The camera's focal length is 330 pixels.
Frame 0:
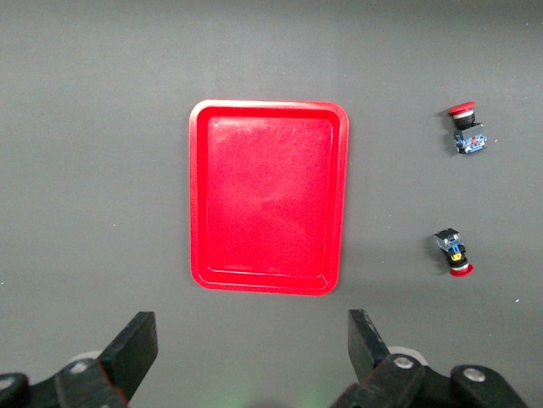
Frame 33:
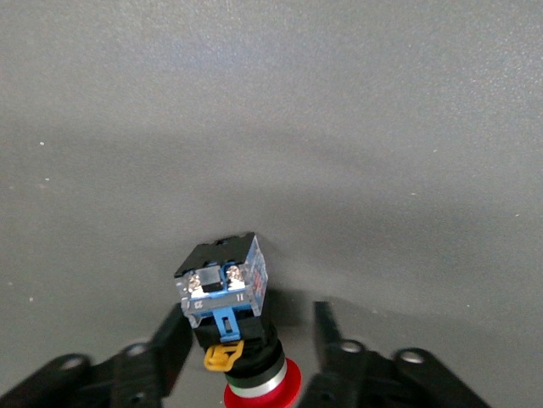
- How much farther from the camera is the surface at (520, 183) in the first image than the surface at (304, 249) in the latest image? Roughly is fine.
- 39 cm
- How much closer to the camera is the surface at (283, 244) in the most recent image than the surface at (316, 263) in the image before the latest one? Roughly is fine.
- 44 cm
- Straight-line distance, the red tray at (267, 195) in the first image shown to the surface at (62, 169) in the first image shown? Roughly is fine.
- 39 cm
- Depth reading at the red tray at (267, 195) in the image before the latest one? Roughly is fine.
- 59 cm
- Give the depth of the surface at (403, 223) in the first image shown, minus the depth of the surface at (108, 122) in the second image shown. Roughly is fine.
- 43 cm
